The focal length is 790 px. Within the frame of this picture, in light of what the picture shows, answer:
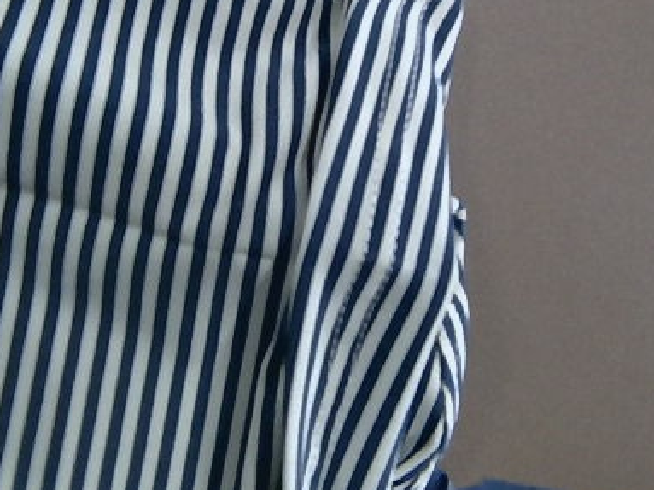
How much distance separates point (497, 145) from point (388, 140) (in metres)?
0.043

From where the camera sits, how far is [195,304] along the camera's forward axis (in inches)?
7.35

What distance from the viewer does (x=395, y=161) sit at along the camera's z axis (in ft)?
0.614

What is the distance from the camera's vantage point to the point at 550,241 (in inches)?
8.74

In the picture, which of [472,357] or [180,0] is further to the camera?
[472,357]

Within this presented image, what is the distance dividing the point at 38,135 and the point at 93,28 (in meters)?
0.029

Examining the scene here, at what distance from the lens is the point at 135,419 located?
18.4 cm

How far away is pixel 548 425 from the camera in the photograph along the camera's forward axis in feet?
0.729

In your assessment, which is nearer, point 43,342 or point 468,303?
point 43,342

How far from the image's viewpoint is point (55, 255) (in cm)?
17.7

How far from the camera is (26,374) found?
177mm

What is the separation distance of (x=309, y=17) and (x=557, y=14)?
75 millimetres

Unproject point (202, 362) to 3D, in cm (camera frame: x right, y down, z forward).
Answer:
(-3.0, 2.8, 18.8)

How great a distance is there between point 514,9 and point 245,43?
79 millimetres

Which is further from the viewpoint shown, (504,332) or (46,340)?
(504,332)

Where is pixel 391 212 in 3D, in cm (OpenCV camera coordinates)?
(1.5, -0.8, 18.5)

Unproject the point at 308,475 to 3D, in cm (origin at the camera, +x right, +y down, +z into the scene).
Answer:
(-0.4, 5.1, 18.0)

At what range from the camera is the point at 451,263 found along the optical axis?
18.7 cm

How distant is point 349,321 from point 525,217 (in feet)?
0.213

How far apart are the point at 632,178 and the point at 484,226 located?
0.050 metres

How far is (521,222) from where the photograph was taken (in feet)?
0.718
